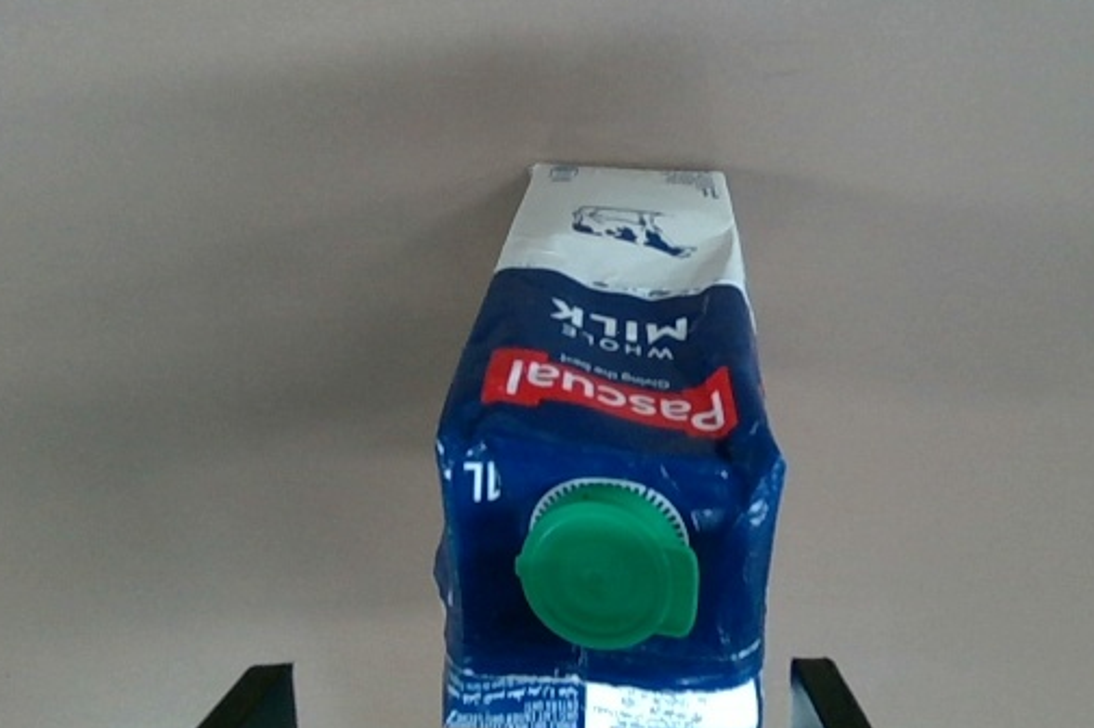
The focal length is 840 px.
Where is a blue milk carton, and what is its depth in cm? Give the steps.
Location: (616, 473)
Edges: (437, 445), (784, 462)
Apparent size = sqrt((784 - 437)**2 + (462 - 445)**2) = 347 px
True size ~ 6.9 cm
Distance = focal length * true size / apparent size = 840 * 6.9 / 347 = 16.7 cm
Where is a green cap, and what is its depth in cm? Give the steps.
Location: (605, 562)
Edges: (516, 565), (696, 565)
Apparent size = 696 - 516 = 180 px
True size ~ 3.4 cm
Distance = focal length * true size / apparent size = 840 * 3.4 / 180 = 15.9 cm
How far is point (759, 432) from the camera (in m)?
0.171
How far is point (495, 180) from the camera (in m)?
0.332
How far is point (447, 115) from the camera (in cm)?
32.1
